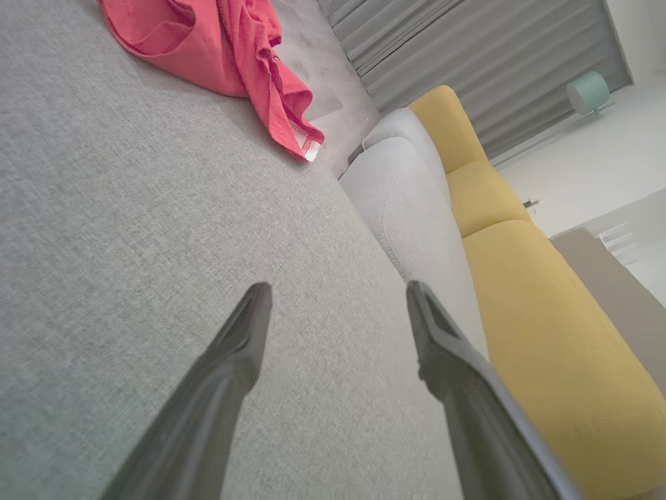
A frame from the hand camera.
**Say the depth of the surface at column 236, row 213.
(A) 40 centimetres (B) 21 centimetres (C) 11 centimetres**
B

**what is distance of the surface at column 376, row 430 to the camera
(A) 40 centimetres (B) 69 centimetres (C) 23 centimetres**
C

**Estimate depth: the surface at column 189, row 143.
(A) 21 centimetres (B) 41 centimetres**
A

